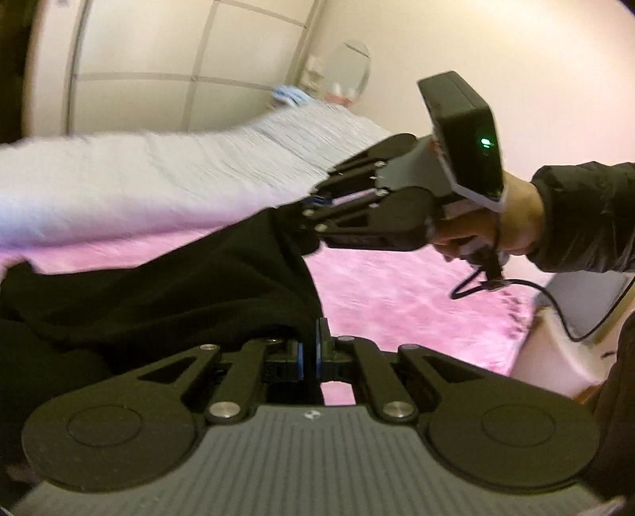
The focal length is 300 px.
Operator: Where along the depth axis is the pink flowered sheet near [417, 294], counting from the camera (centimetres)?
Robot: 87.5
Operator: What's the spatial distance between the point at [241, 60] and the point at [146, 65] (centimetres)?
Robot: 70.2
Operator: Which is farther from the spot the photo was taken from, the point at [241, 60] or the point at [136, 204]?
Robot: point at [241, 60]
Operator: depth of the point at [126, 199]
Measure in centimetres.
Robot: 63.4
